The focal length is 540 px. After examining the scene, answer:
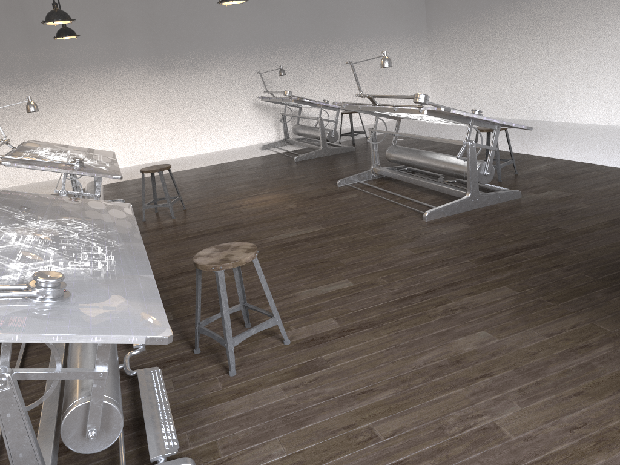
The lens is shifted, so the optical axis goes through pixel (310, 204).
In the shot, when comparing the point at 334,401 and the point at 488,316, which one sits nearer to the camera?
the point at 334,401

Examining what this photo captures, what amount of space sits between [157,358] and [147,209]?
3.51 m

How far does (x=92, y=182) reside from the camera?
238 inches

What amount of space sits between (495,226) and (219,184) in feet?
12.7

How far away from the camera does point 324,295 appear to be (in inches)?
127

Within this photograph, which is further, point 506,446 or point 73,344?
point 73,344

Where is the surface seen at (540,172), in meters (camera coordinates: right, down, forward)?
(2.35, -0.33, 5.46)

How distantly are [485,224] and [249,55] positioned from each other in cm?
695

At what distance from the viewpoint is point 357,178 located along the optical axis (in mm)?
6008

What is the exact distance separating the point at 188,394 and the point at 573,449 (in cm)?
154

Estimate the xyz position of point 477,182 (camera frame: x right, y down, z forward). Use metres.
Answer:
(1.40, -0.18, 4.47)

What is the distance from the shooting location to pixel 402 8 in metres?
10.8

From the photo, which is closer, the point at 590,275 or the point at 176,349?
the point at 176,349

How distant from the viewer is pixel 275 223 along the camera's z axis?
485cm

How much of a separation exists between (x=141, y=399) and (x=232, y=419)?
405 millimetres

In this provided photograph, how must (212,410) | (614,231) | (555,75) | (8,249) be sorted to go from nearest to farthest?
(8,249) → (212,410) → (614,231) → (555,75)

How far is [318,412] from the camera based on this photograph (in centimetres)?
215

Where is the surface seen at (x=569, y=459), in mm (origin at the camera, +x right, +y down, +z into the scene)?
(847, 834, 1751)

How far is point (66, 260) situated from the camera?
6.87 feet

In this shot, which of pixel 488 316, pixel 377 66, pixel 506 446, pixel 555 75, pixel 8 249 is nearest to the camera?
pixel 506 446

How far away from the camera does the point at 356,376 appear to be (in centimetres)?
236

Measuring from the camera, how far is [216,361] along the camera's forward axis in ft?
8.65

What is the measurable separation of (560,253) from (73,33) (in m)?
5.90
